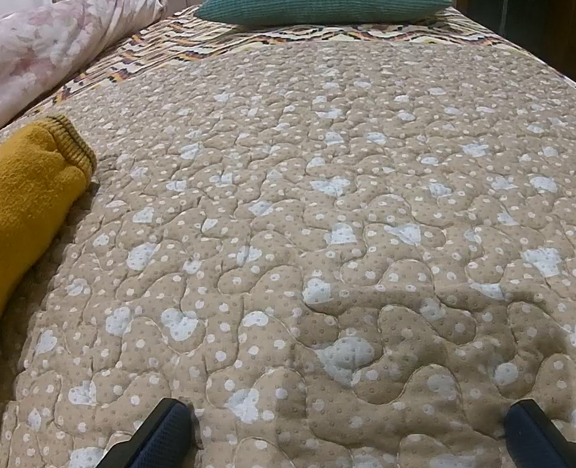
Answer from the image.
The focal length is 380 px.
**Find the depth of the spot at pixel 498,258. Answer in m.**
Approx. 0.130 m.

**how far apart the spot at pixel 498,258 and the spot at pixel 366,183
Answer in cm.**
Approx. 7.3 cm.

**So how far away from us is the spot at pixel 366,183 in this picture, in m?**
Approx. 0.179 m.

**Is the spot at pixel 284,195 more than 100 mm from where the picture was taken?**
Yep.

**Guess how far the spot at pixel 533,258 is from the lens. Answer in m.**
Approx. 0.128 m.

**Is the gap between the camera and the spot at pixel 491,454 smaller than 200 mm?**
Yep.

